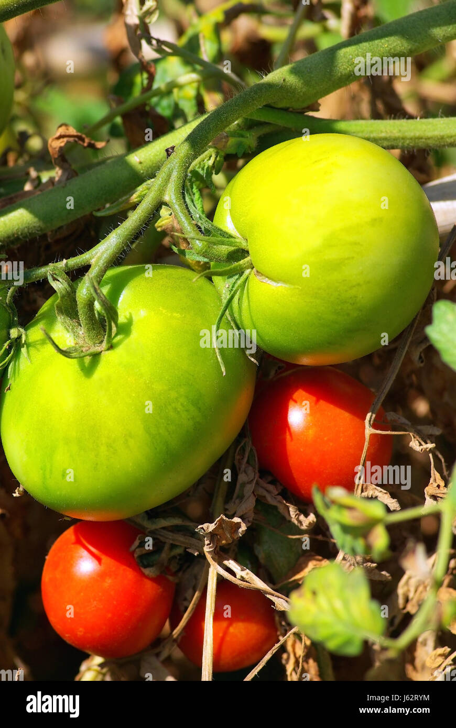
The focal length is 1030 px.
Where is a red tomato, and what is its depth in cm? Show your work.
Position in the image: (315, 429)
Edges: (250, 412), (391, 451)
Size in pixels = √((391 − 250)² + (451 − 412)²) = 146 px
Actual size ≈ 5.2 cm
Depth = focal length × actual size / size in pixels = 1030 × 5.2 / 146 = 36.7 cm
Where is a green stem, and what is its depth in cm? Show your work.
Position in the image: (110, 257)
Edges: (80, 324), (168, 160)
Size in pixels = √((168 − 80)² + (324 − 160)²) = 186 px
Actual size ≈ 6.0 cm
Depth = focal length × actual size / size in pixels = 1030 × 6.0 / 186 = 33.2 cm
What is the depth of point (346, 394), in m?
0.36
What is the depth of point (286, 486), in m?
0.37
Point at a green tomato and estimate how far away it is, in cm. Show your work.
Position in the image: (330, 247)
Edges: (323, 134), (336, 363)
Size in pixels = √((336 − 323)² + (363 − 134)²) = 229 px
Actual size ≈ 7.2 cm
Depth = focal length × actual size / size in pixels = 1030 × 7.2 / 229 = 32.4 cm
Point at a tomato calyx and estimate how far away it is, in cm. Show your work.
Position in the image: (74, 319)
Edges: (60, 269), (95, 353)
Size in pixels = √((95 − 60)² + (353 − 269)²) = 91 px
Actual size ≈ 2.9 cm
Depth = focal length × actual size / size in pixels = 1030 × 2.9 / 91 = 32.8 cm
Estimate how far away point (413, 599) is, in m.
0.38
